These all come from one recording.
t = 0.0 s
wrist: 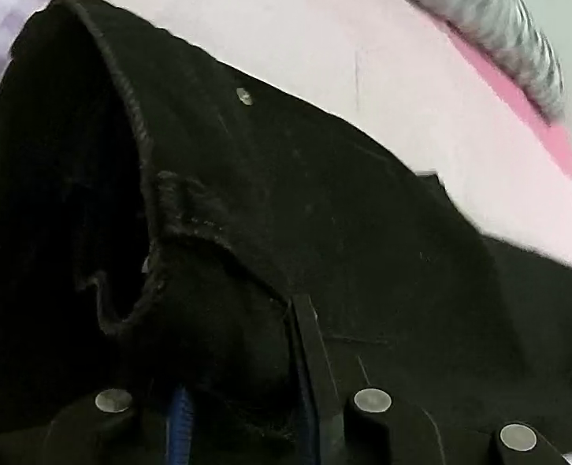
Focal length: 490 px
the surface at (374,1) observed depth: 15.6 inches.
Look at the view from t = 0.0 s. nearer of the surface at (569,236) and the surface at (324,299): The surface at (324,299).
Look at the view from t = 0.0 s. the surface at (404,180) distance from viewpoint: 11.9 inches.
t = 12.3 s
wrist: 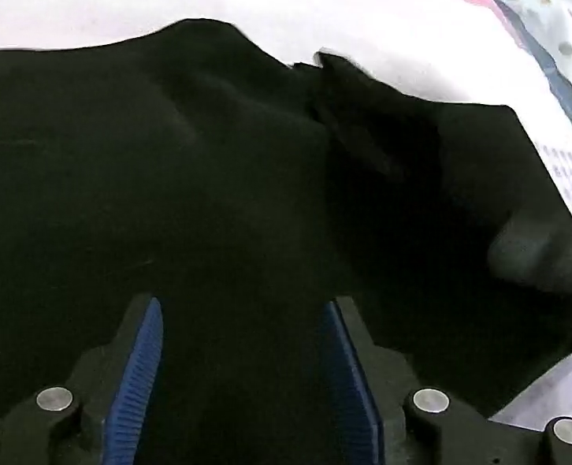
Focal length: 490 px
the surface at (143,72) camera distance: 7.6 inches.
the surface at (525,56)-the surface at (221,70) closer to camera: The surface at (221,70).
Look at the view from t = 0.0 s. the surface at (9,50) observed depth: 6.6 inches.
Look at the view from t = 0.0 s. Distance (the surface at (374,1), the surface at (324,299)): 11.7 inches.
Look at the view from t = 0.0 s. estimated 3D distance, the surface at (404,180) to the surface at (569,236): 20.2 inches.
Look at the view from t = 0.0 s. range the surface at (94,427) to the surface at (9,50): 6.6 inches.
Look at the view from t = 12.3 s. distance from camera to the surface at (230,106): 8.1 inches.
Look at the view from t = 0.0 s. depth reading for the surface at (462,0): 17.7 inches.
